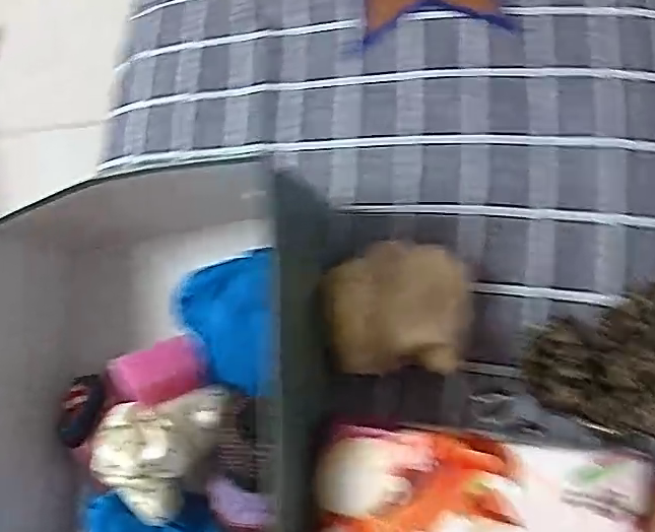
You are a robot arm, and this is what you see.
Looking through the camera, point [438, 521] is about 25.6 centimetres away.
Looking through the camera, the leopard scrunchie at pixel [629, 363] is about 26.7 centimetres away.
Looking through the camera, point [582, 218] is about 31.7 centimetres away.
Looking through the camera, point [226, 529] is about 31.4 centimetres away.
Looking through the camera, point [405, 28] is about 37.2 centimetres away.
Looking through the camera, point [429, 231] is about 34.8 centimetres away.
